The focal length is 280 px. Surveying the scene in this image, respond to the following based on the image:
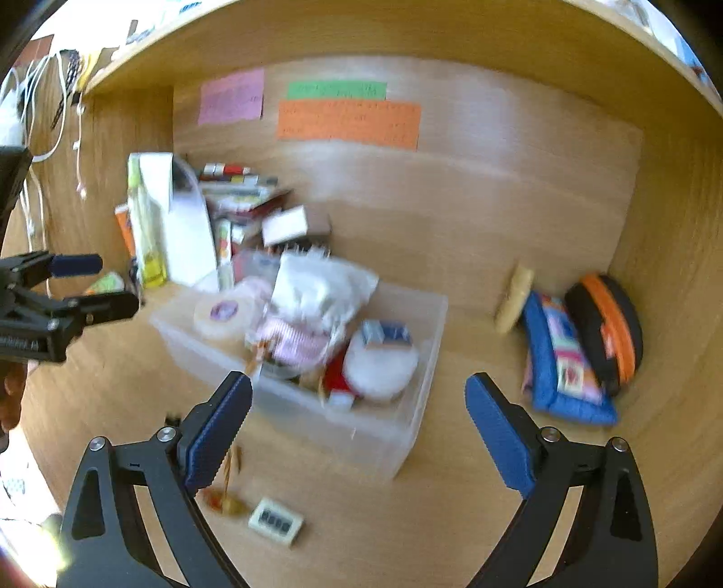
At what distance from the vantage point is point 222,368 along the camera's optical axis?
0.196 metres

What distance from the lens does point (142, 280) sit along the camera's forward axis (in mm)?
378

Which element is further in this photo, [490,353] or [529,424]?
[490,353]

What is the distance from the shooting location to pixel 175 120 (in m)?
0.376

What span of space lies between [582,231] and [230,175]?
517mm

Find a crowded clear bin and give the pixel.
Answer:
(407, 433)

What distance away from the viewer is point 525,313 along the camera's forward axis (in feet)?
1.034

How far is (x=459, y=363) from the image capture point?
307mm

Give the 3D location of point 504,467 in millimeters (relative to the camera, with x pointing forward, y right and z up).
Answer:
(67, 46, -52)

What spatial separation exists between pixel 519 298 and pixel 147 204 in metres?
0.544

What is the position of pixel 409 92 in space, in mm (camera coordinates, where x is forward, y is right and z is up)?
(273, 66, 260)

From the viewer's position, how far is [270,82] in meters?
0.307

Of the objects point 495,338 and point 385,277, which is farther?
point 385,277

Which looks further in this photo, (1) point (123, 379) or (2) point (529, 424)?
(1) point (123, 379)

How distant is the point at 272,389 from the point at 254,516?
0.321ft

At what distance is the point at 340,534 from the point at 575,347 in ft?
0.953

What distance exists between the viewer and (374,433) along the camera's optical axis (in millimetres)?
156

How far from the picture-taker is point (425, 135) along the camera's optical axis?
0.299 metres
